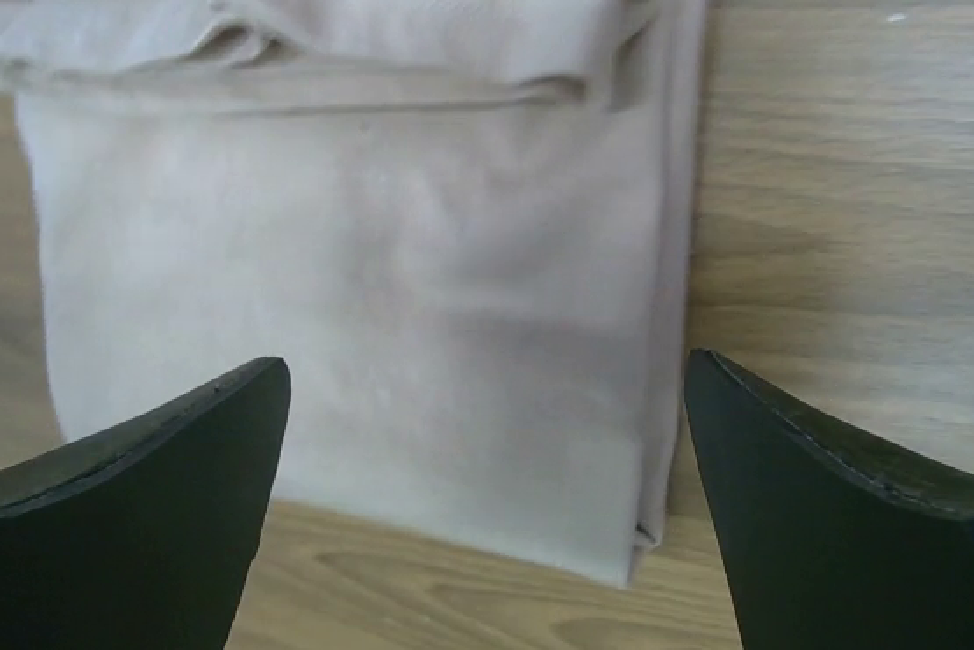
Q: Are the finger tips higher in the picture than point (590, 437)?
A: Yes
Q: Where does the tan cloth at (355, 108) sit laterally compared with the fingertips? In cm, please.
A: Left 3.9 centimeters
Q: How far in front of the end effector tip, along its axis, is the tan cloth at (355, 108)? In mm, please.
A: 87 millimeters
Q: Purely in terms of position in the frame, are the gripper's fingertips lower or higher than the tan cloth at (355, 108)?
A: Lower
